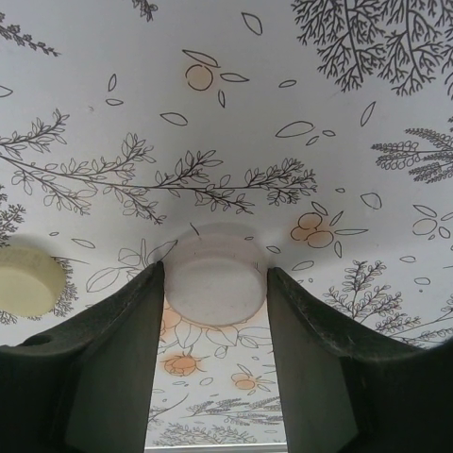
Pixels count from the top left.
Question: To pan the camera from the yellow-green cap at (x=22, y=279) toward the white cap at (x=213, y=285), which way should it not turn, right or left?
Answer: Left

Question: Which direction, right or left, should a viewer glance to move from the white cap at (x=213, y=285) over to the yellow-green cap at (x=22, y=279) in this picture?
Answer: Left

